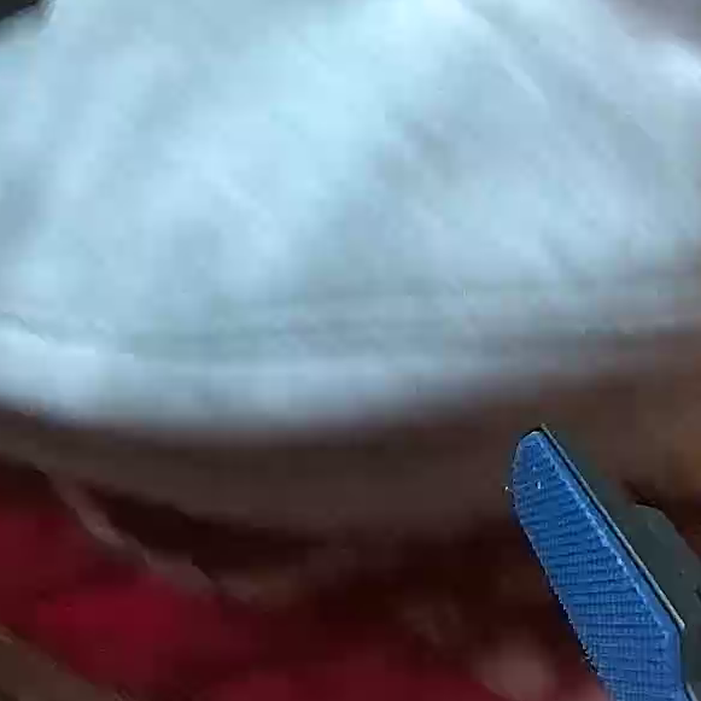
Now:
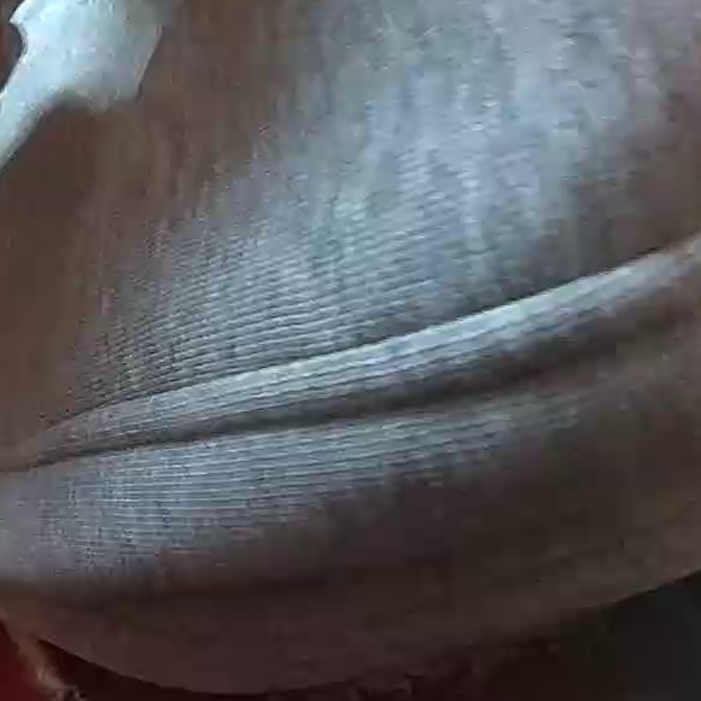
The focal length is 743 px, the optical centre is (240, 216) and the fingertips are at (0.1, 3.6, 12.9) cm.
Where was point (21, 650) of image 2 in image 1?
[68, 503]
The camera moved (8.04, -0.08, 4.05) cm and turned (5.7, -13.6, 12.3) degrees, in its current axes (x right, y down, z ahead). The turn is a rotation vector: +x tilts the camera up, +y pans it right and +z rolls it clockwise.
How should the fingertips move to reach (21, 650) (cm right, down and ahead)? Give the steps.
Match in image 1: (68, 503)
Lens distortion: too large to triangulate
Depth ≈ 17.2 cm
Right of the camera ≈ -6.0 cm
Down from the camera ≈ 11.9 cm
From the fingertips = (right, down, depth) − fingertips = (-6.0, 11.9, 17.2) − (0.1, 3.6, 12.9) = (-6.1, 8.3, 4.3) cm
Would closing now pinch that exact spot? no
